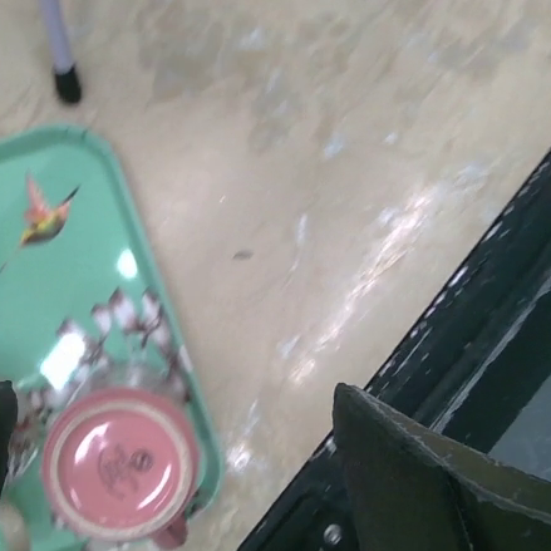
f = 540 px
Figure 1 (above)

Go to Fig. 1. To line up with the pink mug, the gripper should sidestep left.
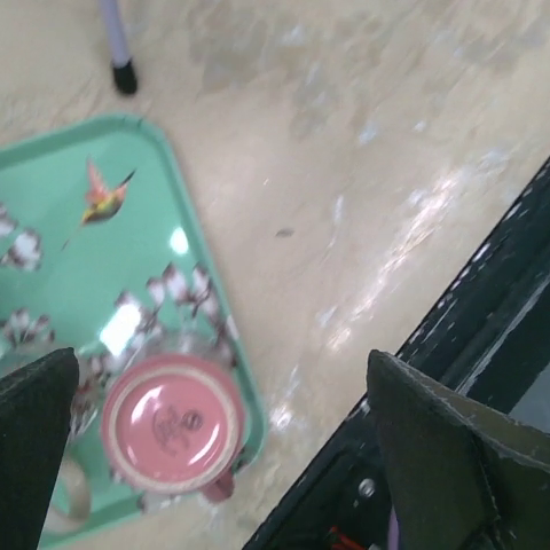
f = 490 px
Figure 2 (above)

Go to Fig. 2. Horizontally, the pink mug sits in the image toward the left.
